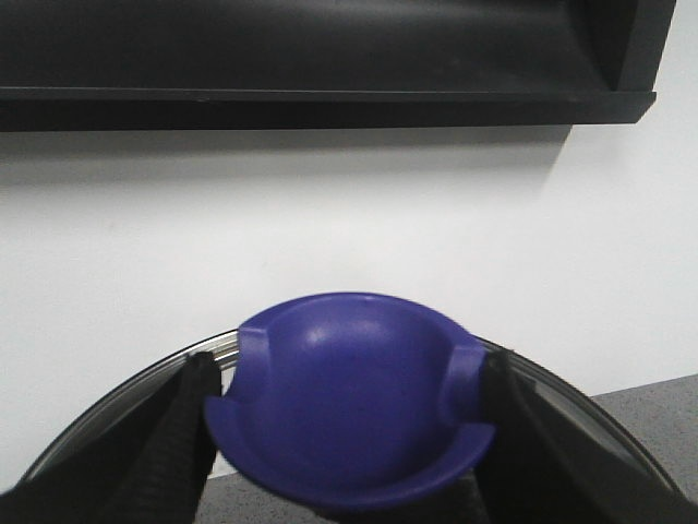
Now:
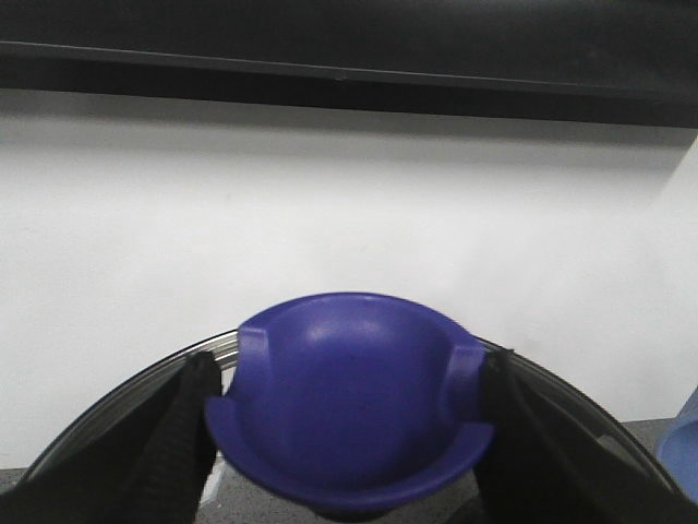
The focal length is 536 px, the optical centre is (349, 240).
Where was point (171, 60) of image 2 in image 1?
[17, 93]
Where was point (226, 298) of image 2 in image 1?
[122, 331]
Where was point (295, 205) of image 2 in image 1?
[184, 229]
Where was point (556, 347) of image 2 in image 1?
hidden
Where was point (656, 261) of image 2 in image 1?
[547, 251]
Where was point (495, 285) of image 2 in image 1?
[399, 289]
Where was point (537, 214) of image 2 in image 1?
[430, 217]
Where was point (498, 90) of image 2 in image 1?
[365, 101]
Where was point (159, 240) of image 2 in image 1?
[41, 279]
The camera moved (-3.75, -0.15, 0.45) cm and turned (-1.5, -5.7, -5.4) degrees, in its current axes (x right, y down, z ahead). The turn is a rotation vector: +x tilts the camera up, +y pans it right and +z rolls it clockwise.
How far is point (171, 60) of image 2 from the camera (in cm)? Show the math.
Same point in image 1: (17, 93)
Lens distortion: small
Corrected for the turn = (17, 93) rotated by (1.5, 5.7, 5.4) degrees = (99, 59)
Parallax in x = 99 - 171 = -72 px
Pixels from centre = 99 - 349 = -250 px
Depth = (focal length * move right - pixels from centre * move ahead) / parallax = (536 * (-3.75) - (-250) * 0.45) / (-72) = (-2010 - (-112.5)) / (-72) = -1897.5 / (-72) = 26.4 cm
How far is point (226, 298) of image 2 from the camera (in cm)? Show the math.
Same point in image 1: (122, 331)
Lens distortion: small
Corrected for the turn = (122, 331) rotated by (1.5, 5.7, 5.4) degrees = (177, 295)
Parallax in x = 177 - 226 = -49 px
Pixels from centre = 177 - 349 = -172 px
Depth = (focal length * move right - pixels from centre * move ahead) / parallax = (536 * (-3.75) - (-172) * 0.45) / (-49) = (-2010 - (-77.4)) / (-49) = -1932.6 / (-49) = 39.4 cm
